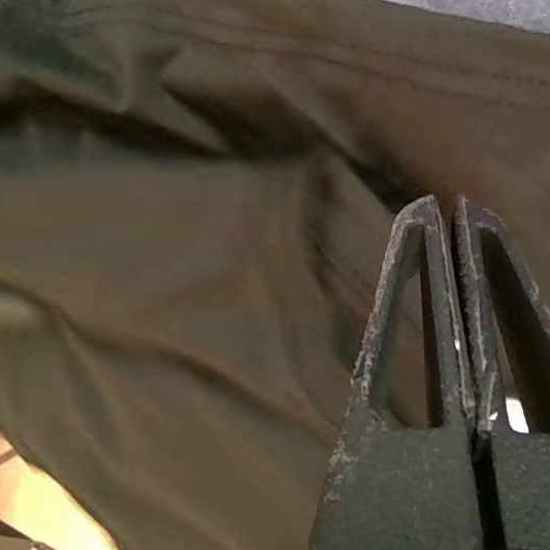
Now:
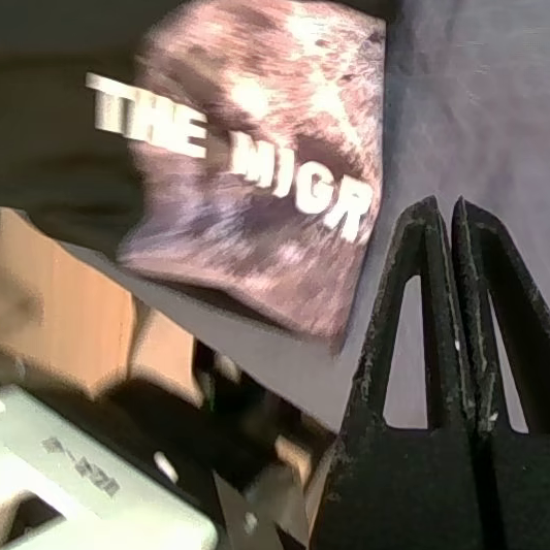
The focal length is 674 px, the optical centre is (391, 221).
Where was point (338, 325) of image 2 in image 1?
out of view
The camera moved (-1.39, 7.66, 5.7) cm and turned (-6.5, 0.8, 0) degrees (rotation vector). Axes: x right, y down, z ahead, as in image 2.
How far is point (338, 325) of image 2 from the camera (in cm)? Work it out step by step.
Same point in image 1: out of view, so can't triangulate
Estimated depth ≈ 25.8 cm
